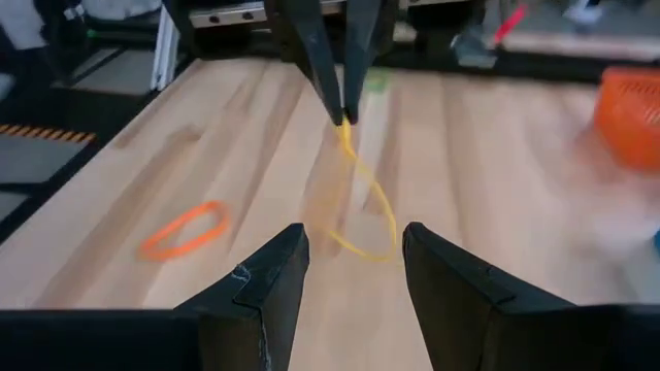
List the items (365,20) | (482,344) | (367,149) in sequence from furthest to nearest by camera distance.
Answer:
(367,149)
(365,20)
(482,344)

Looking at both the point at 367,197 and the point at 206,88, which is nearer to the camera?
the point at 367,197

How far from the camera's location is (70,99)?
2078mm

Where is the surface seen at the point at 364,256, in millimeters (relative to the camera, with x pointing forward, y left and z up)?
(266, -29, -59)

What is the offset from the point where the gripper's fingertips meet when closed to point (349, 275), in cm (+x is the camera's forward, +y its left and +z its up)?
(14.4, -0.5, -5.2)

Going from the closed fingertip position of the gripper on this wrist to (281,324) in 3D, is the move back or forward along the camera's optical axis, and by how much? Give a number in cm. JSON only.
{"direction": "back", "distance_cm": 3.8}

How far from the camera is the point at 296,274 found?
86 mm

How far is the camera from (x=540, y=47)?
54.3cm

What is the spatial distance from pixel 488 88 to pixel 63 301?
0.515m

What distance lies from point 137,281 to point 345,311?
0.156 meters

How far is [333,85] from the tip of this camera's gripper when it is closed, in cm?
8.9

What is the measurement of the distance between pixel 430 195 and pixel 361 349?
0.512ft

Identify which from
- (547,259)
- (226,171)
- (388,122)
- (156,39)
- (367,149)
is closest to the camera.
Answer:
(547,259)

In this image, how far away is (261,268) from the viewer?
73mm

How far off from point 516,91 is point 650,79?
13.3 cm

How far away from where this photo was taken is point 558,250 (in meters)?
0.269

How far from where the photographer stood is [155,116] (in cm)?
40.5

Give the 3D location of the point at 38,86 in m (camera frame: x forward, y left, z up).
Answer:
(2.142, 1.868, 0.619)

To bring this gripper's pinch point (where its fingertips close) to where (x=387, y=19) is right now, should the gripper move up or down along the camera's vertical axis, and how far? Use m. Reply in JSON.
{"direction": "up", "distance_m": 0.111}

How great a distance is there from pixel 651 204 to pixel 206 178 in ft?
1.369

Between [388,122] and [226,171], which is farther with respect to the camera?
[388,122]

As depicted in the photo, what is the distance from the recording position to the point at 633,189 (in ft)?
1.048

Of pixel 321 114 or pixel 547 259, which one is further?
pixel 321 114

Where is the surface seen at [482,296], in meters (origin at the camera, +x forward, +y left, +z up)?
(0.063, -0.029, -0.022)

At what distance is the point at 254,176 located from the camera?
13.01 inches

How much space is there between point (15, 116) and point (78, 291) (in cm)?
239.0

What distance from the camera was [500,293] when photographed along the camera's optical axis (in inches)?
2.51
